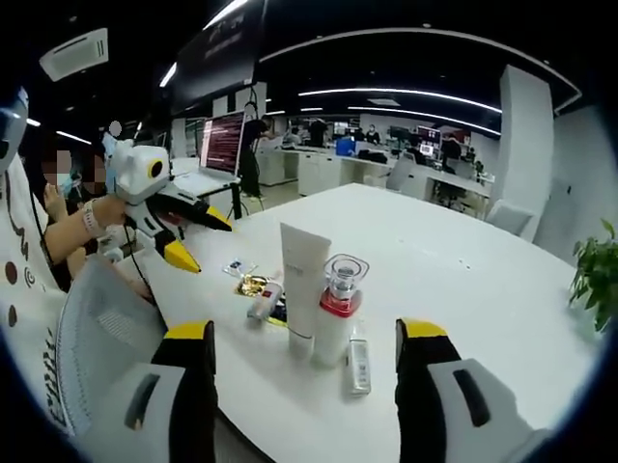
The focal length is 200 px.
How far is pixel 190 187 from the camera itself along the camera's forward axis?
23.59 inches

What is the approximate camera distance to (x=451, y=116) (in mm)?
3655

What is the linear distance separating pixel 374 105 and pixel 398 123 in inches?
32.17

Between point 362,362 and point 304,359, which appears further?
point 304,359

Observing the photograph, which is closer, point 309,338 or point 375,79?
point 309,338

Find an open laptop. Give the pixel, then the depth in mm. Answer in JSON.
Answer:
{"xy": [224, 145], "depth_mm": 649}

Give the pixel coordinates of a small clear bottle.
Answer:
[358,362]

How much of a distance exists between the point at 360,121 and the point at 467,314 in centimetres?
566.2

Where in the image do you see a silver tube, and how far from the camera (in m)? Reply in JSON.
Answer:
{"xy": [263, 301], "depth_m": 0.316}

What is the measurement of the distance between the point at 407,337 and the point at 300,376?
0.212 m

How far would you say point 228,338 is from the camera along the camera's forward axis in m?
0.273

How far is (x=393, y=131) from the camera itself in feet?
14.614

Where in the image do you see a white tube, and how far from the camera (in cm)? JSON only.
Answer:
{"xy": [303, 278], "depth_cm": 21.3}

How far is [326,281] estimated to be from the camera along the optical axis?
0.666 ft

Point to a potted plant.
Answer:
[594,270]

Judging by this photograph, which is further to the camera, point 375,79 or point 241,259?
point 375,79

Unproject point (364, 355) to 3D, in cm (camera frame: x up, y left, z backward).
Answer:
(-16.3, -7.7, -22.7)

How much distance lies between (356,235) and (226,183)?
442 mm

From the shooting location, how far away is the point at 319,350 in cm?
23.0

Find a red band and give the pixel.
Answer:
[339, 303]

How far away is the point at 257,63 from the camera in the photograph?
0.384 meters

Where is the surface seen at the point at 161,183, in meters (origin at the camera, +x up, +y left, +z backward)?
(0.067, 0.201, -0.227)

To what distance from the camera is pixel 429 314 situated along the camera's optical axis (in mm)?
312
